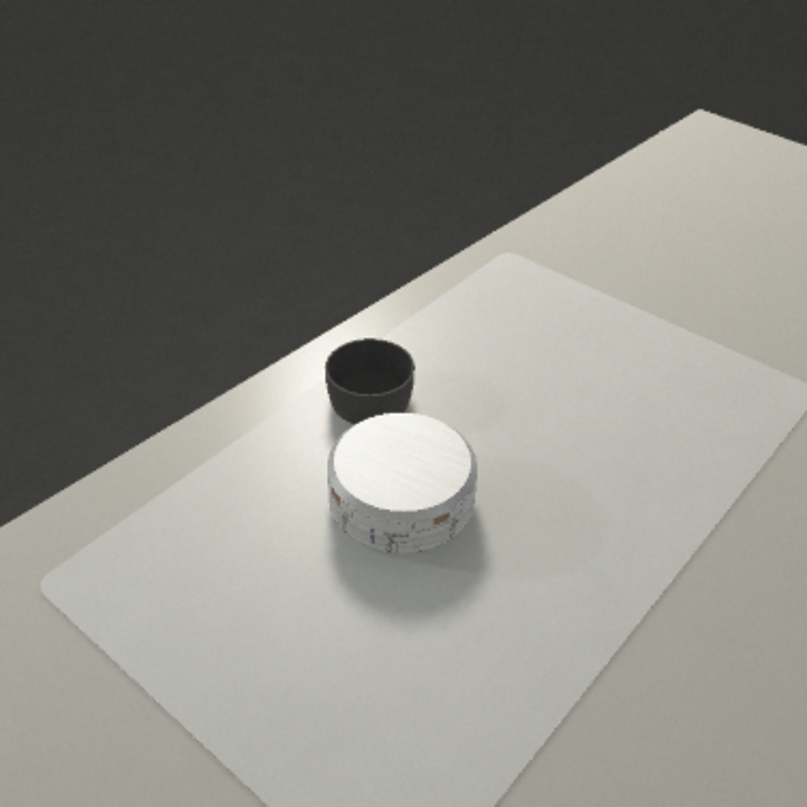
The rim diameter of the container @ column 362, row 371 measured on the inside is 2.1 in.
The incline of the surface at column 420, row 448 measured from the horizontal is 0°.
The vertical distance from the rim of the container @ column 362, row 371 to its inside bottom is 1.0 in.
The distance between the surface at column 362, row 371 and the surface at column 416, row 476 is 5.3 in.
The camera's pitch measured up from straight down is 48°.
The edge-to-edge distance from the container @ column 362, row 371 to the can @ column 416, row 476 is 0.8 in.
